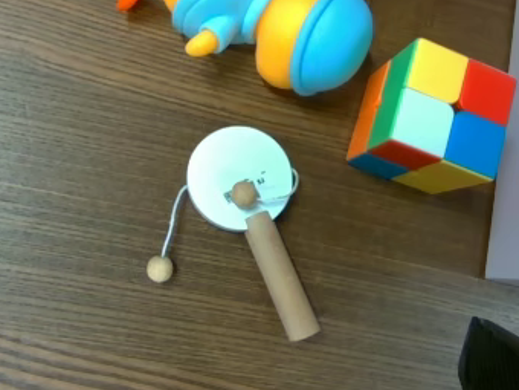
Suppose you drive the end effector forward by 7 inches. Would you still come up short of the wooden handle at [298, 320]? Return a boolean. false
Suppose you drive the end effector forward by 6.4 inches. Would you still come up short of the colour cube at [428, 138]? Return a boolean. false
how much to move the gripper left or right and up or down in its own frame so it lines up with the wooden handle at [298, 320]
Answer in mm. right: 32, down: 84
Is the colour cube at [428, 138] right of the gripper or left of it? right
